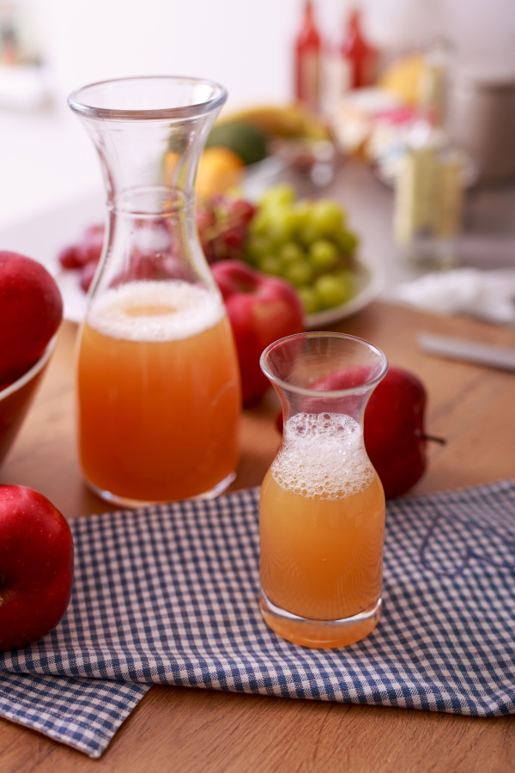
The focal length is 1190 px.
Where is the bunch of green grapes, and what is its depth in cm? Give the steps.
Pixel: (305, 246)
Edges: (262, 197), (348, 300)
Size in pixels = √((348 − 262)² + (300 − 197)²) = 134 px
Real size ≈ 9.4 cm
Depth = focal length × real size / size in pixels = 1190 × 9.4 / 134 = 83.5 cm
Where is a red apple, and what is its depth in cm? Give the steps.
Pixel: (389, 424)
Edges: (358, 366), (416, 481)
Size in pixels = √((416 − 358)² + (481 − 366)²) = 129 px
Real size ≈ 6.9 cm
Depth = focal length × real size / size in pixels = 1190 × 6.9 / 129 = 63.7 cm
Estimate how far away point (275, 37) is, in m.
1.633
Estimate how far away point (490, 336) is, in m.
0.802
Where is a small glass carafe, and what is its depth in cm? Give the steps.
Pixel: (154, 303)
Edges: (148, 80), (161, 499)
Size in pixels = √((161 − 148)² + (499 − 80)²) = 419 px
Real size ≈ 22.0 cm
Depth = focal length × real size / size in pixels = 1190 × 22.0 / 419 = 62.5 cm
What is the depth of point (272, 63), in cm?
166.5
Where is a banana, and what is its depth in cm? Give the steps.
Pixel: (281, 121)
Edges: (222, 116), (327, 127)
Size in pixels = √((327 − 222)² + (127 − 116)²) = 106 px
Real size ≈ 11.5 cm
Depth = focal length × real size / size in pixels = 1190 × 11.5 / 106 = 129.1 cm
